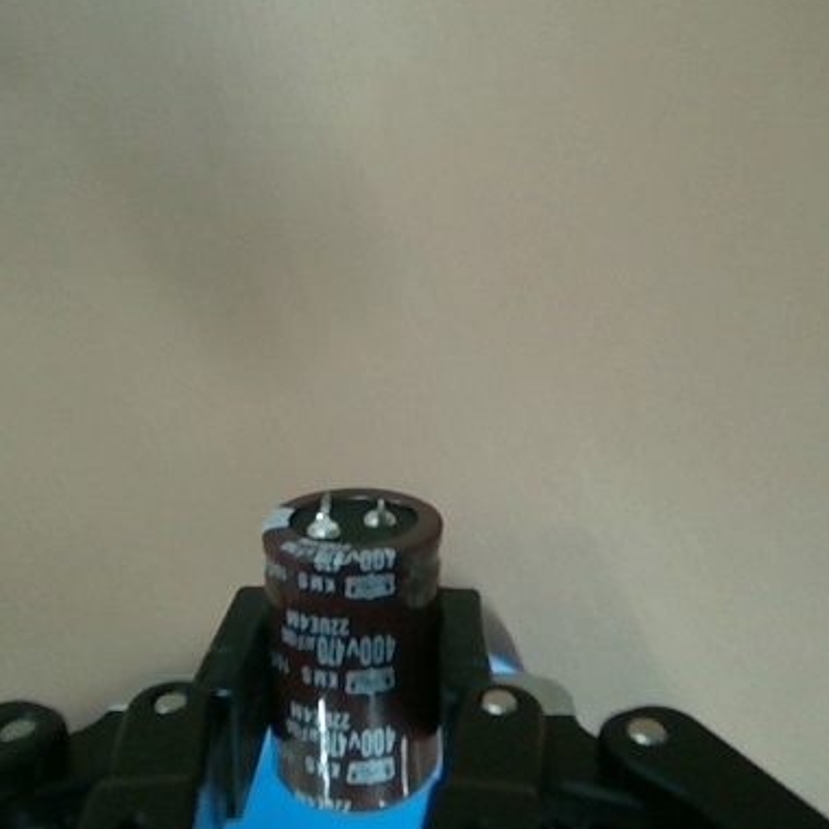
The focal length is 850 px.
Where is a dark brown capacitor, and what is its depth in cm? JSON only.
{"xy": [352, 655], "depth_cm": 12.8}
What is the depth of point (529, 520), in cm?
30.5
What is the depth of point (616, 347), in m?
0.301
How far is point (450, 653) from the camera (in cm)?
13.6
